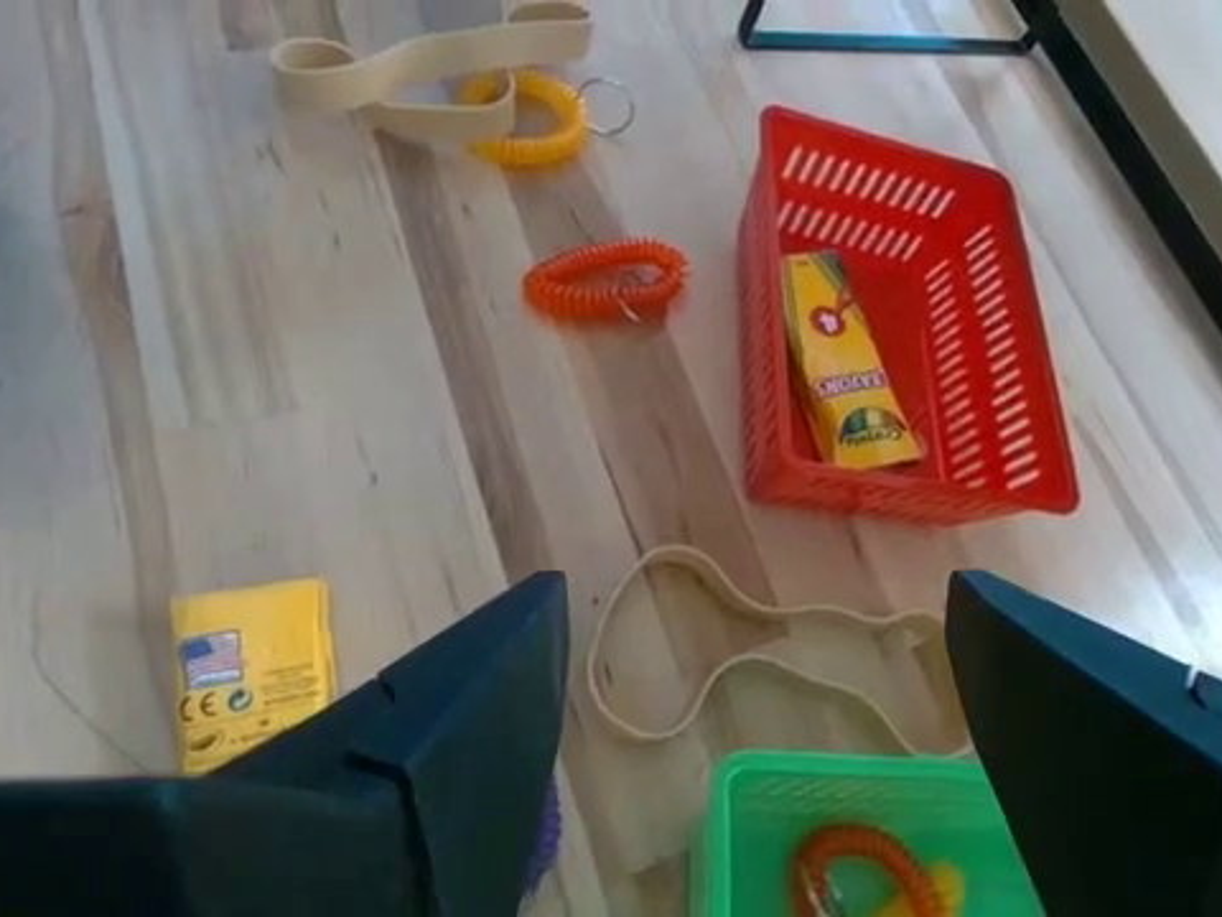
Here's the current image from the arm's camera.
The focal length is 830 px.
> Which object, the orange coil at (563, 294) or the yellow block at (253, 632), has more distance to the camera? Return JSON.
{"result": "orange coil"}
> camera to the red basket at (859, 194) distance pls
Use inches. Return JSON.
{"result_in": 13}
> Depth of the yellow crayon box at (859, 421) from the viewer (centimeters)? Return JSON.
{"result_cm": 31}
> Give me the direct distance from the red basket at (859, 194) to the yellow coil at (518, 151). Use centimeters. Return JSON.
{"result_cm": 14}
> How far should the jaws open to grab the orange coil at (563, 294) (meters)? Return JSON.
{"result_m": 0.03}
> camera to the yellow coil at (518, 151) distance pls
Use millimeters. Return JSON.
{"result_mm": 327}
